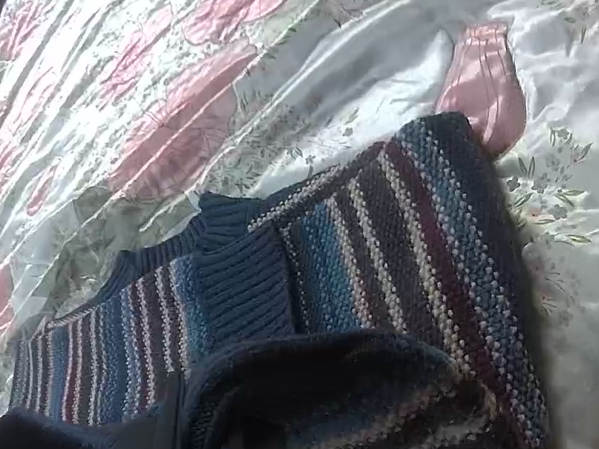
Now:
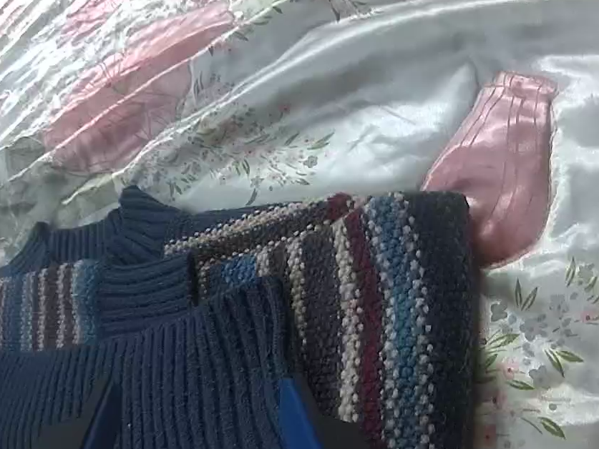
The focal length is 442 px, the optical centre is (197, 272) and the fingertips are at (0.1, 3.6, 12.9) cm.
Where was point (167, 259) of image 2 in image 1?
[253, 231]
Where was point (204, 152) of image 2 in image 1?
[261, 151]
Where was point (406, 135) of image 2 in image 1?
[412, 92]
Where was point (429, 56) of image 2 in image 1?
[413, 32]
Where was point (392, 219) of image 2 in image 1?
[417, 135]
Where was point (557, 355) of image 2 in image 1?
[564, 195]
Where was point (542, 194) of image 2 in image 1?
[518, 96]
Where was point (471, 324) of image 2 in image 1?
[495, 189]
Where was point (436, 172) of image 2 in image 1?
[441, 109]
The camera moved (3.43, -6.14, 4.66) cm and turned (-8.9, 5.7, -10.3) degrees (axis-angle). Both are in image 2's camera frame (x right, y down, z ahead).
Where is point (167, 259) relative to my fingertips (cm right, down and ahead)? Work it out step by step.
In image 1: (253, 231)
Lens distortion: small
Without the rotation = (253, 231) rotated by (8.9, -5.7, 10.3) degrees = (222, 168)
Shift in y = 168 - 259 = -91 px
Pixels from centre = 168 - 272 = -104 px
Depth = (focal length · move down - pixels from centre · move ahead) / shift = (442 · (-6.14) - (-104) · 4.66) / (-91) = (-2713.88 - (-484.64)) / (-91) = -2229.24 / (-91) = 24.5 cm
Right of the camera = (x - centre x) · depth / focal length = (167 - 197) · 24.5 / 442 = -1.7 cm
Down from the camera = (y - centre y) · depth / focal length = (259 - 272) · 24.5 / 442 = -0.7 cm
From the fingertips = (right, down, depth) - fingertips = (-1.7, -0.7, 24.5) - (0.1, 3.6, 12.9) = (-1.8, -4.3, 11.6) cm
Would the fingertips close on that exact spot? no
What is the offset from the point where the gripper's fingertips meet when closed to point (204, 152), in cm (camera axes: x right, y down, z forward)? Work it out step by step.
In image 1: (261, 151)
Lens distortion: small
Without the rotation = (261, 151) rotated by (8.9, -5.7, 10.3) degrees = (247, 86)
Shift in y = 86 - 152 = -66 px
Pixels from centre = 86 - 272 = -186 px
Depth = (focal length · move down - pixels from centre · move ahead) / shift = (442 · (-6.14) - (-186) · 4.66) / (-66) = (-2713.88 - (-866.76)) / (-66) = -1847.12 / (-66) = 28.0 cm
Right of the camera ≈ 0.5 cm
Down from the camera ≈ -7.8 cm
From the fingertips = (right, down, depth) - fingertips = (0.5, -7.8, 28.0) - (0.1, 3.6, 12.9) = (0.4, -11.4, 15.1) cm
Would the fingertips close on that exact spot? no
